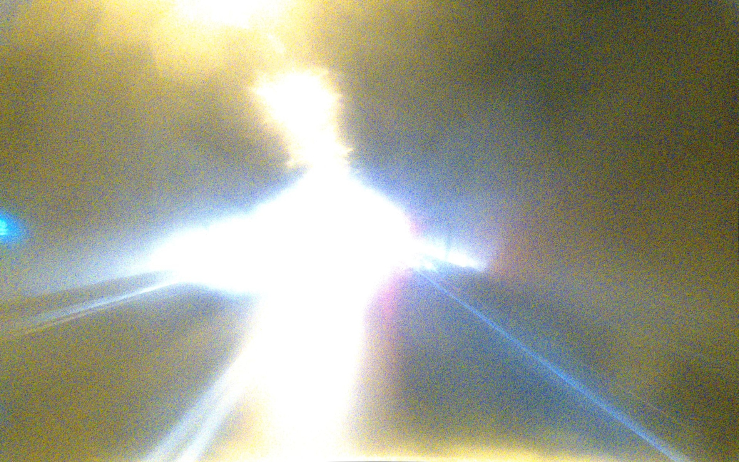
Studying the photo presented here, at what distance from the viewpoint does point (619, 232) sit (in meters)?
9.52

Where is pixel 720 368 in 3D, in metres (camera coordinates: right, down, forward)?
(3.44, 1.34, 6.19)

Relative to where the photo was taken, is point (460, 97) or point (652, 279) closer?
point (652, 279)

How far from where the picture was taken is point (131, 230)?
17.6 metres

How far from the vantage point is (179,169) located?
21675mm

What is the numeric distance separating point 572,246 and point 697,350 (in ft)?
15.3

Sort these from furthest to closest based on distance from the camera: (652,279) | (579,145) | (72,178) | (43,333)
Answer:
1. (72,178)
2. (579,145)
3. (43,333)
4. (652,279)

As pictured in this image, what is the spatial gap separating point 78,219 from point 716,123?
13.1 m

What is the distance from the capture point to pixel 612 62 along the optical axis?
906cm

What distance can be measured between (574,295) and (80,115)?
11081 millimetres

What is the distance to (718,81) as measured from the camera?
679 cm

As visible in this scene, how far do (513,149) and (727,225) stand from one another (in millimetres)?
8439

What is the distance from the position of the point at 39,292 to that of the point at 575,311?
33.2ft

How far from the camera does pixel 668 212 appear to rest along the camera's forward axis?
26.3 feet

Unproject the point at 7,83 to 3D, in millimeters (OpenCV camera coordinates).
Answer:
(-6454, -2402, 10888)

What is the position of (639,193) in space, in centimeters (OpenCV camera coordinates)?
(374, -45, 881)

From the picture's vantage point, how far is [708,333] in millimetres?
6793

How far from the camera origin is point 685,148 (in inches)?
296

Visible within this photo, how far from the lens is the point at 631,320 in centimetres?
874

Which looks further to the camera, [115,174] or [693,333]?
[115,174]

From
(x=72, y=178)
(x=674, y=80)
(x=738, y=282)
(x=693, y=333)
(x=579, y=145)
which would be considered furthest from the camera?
(x=72, y=178)

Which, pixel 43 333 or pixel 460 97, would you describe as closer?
pixel 43 333

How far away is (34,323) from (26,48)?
185 inches
